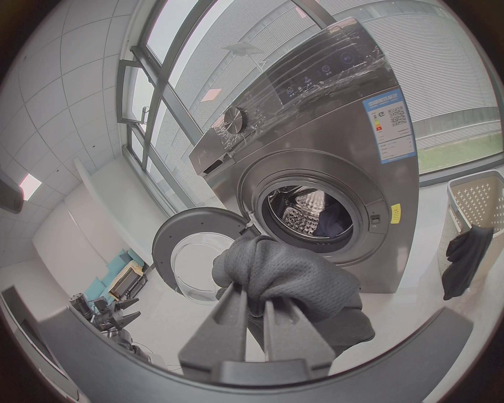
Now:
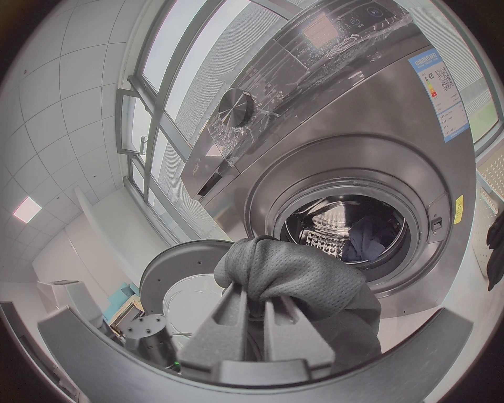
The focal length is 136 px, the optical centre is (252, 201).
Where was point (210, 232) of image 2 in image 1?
[207, 202]
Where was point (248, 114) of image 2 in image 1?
[243, 127]
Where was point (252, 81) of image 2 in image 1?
[247, 104]
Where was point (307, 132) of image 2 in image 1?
[280, 144]
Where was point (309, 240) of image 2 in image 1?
[290, 216]
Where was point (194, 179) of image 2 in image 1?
[200, 160]
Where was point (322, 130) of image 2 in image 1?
[290, 145]
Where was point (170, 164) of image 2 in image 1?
[168, 132]
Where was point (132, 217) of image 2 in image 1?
[130, 185]
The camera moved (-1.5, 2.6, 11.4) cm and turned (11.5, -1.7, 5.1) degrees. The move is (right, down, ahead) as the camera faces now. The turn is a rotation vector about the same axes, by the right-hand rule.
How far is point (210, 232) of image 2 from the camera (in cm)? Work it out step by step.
Match in image 1: (207, 202)
Lens distortion: small
Without the rotation = (207, 202) rotated by (-11.5, 1.7, -5.1) degrees = (212, 233)
Parallax in x = 212 - 210 = 2 px, too small to triangulate
Depth by eye ~ 221.8 cm
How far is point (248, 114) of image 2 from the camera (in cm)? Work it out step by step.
Match in image 1: (243, 127)
Lens distortion: too large to triangulate
Depth by eye ~ 17.2 cm
